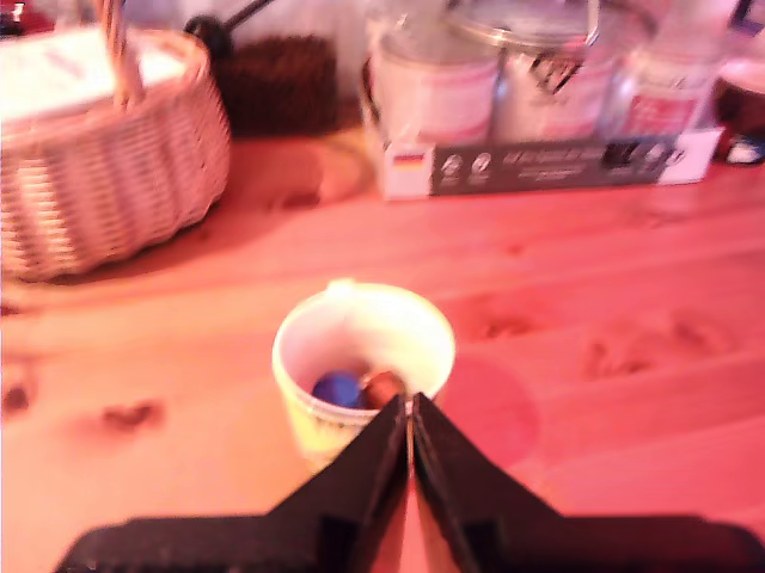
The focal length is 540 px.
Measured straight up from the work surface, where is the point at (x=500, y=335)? It's 0.0 cm up.
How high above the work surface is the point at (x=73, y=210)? Its height is 6.3 cm.
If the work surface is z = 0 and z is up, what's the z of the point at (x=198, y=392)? It's 0.0 cm up.
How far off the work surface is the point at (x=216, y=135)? It's 6.7 cm up.
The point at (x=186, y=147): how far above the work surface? Its height is 7.5 cm.
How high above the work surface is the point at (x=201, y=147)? Its height is 6.8 cm.
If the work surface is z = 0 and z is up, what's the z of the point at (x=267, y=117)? It's 2.4 cm up.
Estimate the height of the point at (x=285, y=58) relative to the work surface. It's 7.4 cm up.
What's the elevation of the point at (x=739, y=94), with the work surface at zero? It's 7.2 cm up.
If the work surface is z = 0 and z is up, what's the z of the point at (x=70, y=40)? It's 12.9 cm up.
